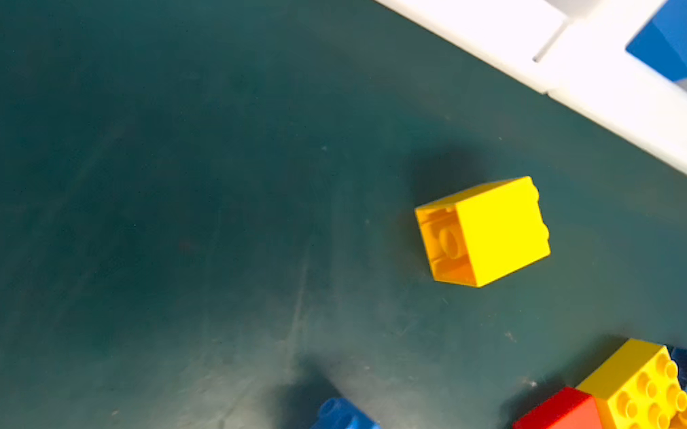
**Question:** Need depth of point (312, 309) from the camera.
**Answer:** ~18.4cm.

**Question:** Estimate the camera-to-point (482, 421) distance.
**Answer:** ~21.5cm.

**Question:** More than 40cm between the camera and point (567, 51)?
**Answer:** Nope.

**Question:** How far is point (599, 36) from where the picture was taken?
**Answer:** ~17.7cm.

